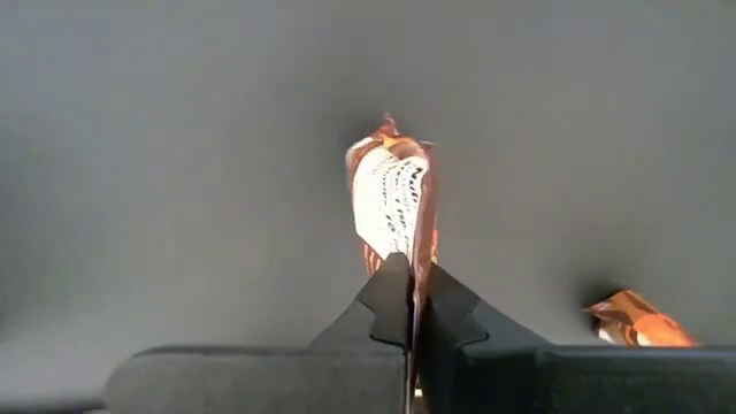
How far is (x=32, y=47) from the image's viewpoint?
0.159m

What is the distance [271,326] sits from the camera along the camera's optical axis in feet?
0.719

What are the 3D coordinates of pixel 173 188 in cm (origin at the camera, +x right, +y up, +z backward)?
(-9.9, 1.1, -18.6)

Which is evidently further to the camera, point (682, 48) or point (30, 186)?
point (682, 48)

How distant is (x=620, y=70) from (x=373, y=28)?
0.443 feet

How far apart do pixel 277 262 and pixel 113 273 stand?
0.086 meters

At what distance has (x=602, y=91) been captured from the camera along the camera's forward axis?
200mm

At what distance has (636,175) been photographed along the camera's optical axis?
0.721 ft

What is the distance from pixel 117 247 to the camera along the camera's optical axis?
7.55 inches

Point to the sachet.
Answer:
[391,201]

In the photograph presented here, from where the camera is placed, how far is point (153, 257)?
19.6 cm

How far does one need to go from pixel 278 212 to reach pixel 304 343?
0.085m

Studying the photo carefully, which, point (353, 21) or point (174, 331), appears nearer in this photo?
point (353, 21)

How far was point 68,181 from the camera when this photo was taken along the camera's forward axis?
17.8 cm

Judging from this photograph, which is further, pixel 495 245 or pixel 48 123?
pixel 495 245

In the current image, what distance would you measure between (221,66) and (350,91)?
0.060 m

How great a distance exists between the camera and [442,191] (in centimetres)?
20.6

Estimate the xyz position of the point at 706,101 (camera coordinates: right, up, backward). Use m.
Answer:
(0.191, 0.062, -0.210)
